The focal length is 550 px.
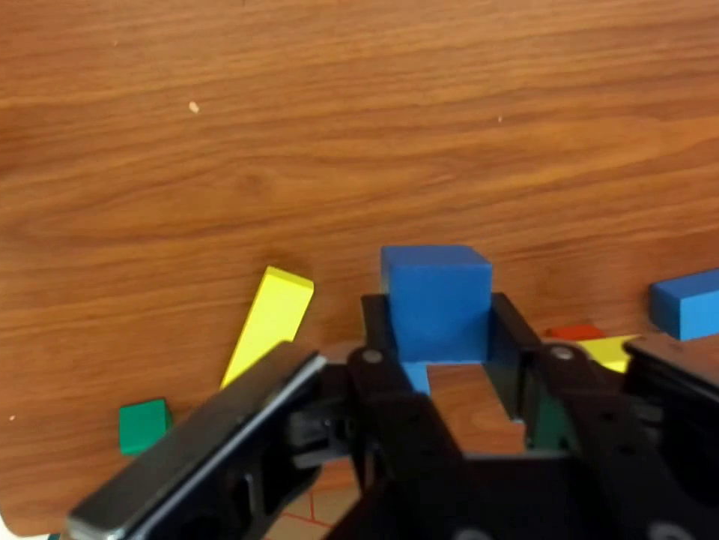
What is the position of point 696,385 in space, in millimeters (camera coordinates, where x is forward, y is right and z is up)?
(115, 70, -24)

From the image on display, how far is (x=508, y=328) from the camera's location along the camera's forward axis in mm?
146

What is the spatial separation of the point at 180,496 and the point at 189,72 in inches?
9.77

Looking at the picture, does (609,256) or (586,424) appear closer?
(586,424)

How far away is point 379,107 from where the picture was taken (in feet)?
0.971

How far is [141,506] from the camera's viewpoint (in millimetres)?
81

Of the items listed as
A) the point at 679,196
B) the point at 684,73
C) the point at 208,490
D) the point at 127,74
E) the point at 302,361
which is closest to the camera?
the point at 208,490

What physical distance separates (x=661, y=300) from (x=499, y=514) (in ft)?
1.007

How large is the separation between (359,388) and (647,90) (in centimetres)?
27.7

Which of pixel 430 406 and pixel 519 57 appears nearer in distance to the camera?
pixel 430 406

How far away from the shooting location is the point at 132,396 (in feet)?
1.126

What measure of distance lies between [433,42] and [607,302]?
19.2 centimetres

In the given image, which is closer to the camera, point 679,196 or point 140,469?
point 140,469

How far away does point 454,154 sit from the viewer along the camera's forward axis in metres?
0.308

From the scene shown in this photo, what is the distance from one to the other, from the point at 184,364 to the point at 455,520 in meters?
0.293

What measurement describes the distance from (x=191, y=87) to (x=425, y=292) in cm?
19.1

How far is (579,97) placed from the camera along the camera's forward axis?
0.303 m

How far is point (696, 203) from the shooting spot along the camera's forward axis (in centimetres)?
33.1

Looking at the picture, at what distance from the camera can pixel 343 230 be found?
31.8cm

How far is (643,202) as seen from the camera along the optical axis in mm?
328

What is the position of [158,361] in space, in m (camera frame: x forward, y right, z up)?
(0.336, -0.124, -0.056)

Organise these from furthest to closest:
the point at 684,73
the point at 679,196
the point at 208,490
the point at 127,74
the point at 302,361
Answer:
the point at 679,196 → the point at 684,73 → the point at 127,74 → the point at 302,361 → the point at 208,490

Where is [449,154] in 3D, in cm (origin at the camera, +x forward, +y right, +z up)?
(30.8, 5.0, 6.4)
